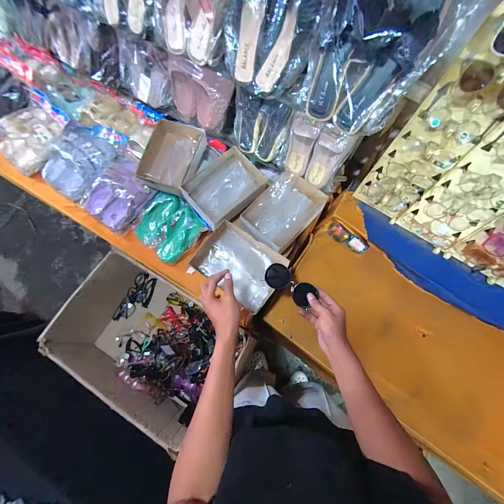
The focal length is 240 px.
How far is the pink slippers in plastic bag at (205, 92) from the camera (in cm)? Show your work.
Edge pixels: (167, 66), (233, 93)
True span ~ 22.3 cm
Span in pixels = sqrt((233 - 167)**2 + (93 - 66)**2) = 71 px
Depth = focal length * true span / span in pixels = 240 * 22.3 / 71 = 75.4 cm
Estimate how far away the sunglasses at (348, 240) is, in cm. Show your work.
Edge pixels: (329, 226), (366, 251)
True span ~ 14.9 cm
Span in pixels = sqrt((366 - 329)**2 + (251 - 226)**2) = 45 px
Depth = focal length * true span / span in pixels = 240 * 14.9 / 45 = 79.5 cm
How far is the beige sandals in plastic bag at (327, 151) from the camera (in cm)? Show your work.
Edge pixels: (294, 113), (361, 138)
True span ~ 20.9 cm
Span in pixels = sqrt((361 - 294)**2 + (138 - 113)**2) = 72 px
Depth = focal length * true span / span in pixels = 240 * 20.9 / 72 = 69.7 cm
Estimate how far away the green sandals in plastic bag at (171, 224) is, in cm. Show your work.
Edge pixels: (147, 206), (192, 247)
True span ~ 20.0 cm
Span in pixels = sqrt((192 - 147)**2 + (247 - 206)**2) = 61 px
Depth = focal length * true span / span in pixels = 240 * 20.0 / 61 = 78.7 cm
